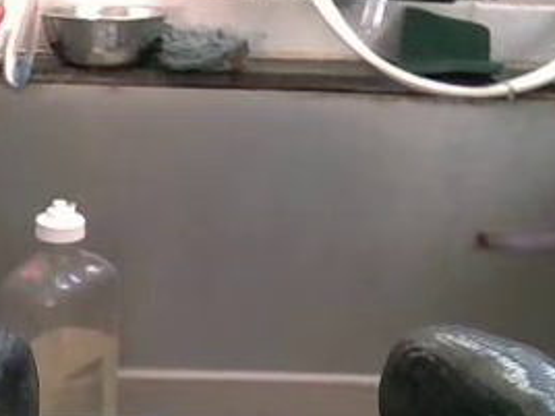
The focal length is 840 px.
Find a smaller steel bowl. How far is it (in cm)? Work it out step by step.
Pixel: (90, 36)
Opposite edges: (48, 37), (158, 37)
Size in pixels = 158 - 48 = 110 px
Real size: about 7.1 cm
Depth = focal length * real size / size in pixels = 840 * 7.1 / 110 = 54.2 cm
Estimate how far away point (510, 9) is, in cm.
57.4
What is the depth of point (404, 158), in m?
0.559
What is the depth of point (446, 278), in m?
0.595
